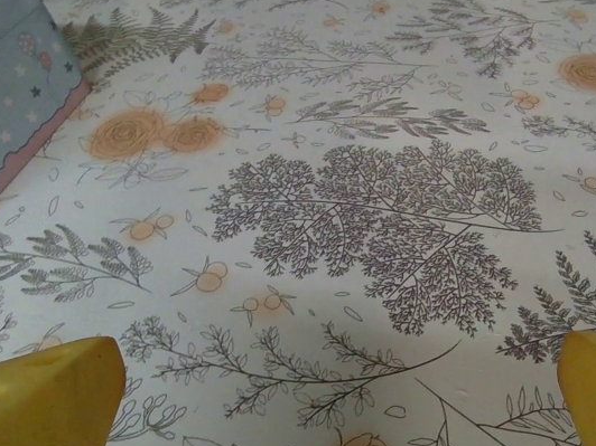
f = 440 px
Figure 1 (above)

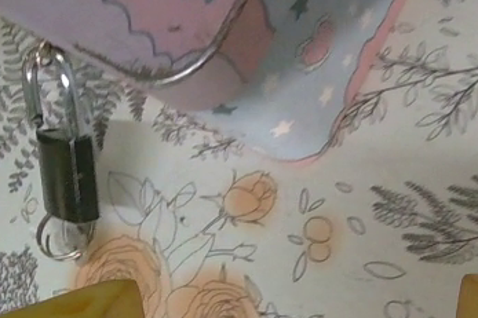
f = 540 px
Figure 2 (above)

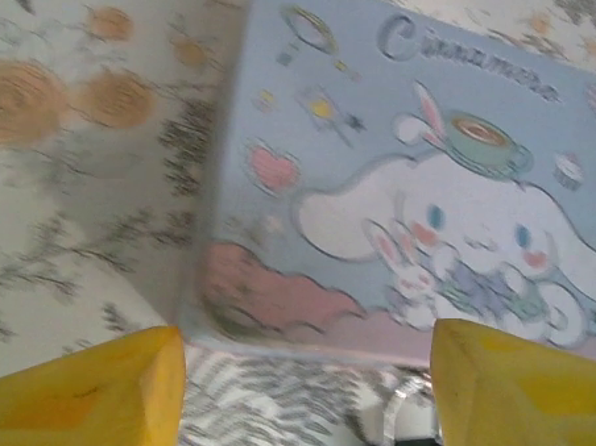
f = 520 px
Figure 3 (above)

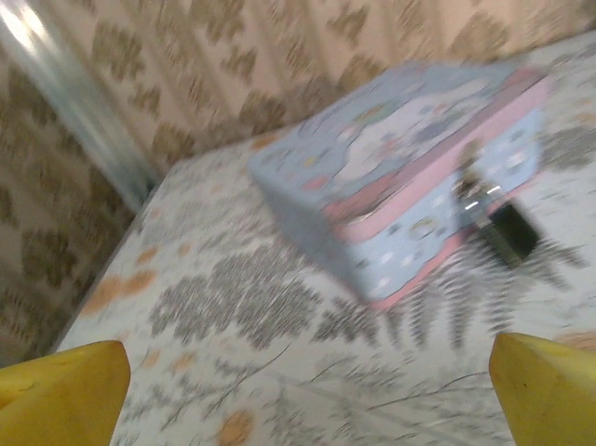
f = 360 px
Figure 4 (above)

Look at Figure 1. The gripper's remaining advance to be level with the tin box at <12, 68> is 16.7 cm.
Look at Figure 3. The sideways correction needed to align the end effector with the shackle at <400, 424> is 4.0 cm right.
